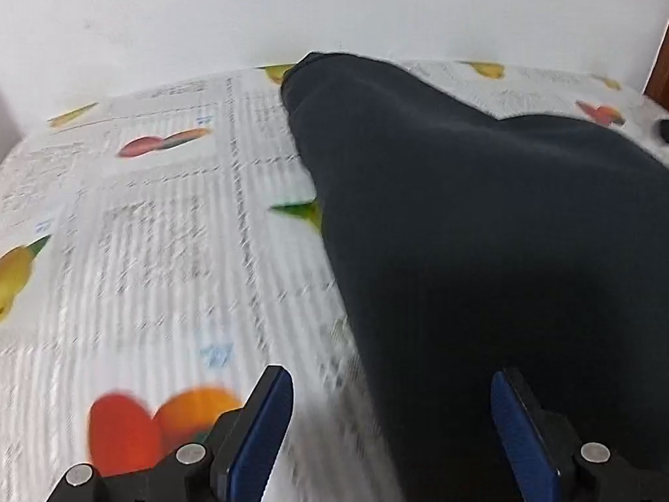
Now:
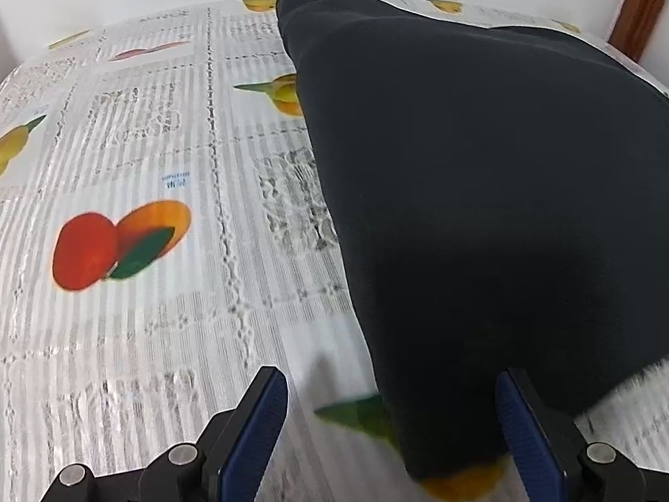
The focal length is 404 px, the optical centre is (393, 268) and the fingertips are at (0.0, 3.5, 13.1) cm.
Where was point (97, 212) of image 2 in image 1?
[129, 394]
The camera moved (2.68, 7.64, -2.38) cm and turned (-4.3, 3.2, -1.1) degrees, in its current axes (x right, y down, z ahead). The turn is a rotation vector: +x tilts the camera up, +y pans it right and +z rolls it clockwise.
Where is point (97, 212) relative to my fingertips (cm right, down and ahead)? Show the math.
In image 1: (129, 394)
Lens distortion: too large to triangulate
Depth ≈ 17.7 cm
Right of the camera ≈ -16.3 cm
Down from the camera ≈ -3.1 cm
From the fingertips = (right, down, depth) − fingertips = (-16.3, -3.1, 17.7) − (0.0, 3.5, 13.1) = (-16.3, -6.6, 4.6) cm
Is that point where the fingertips would close? no
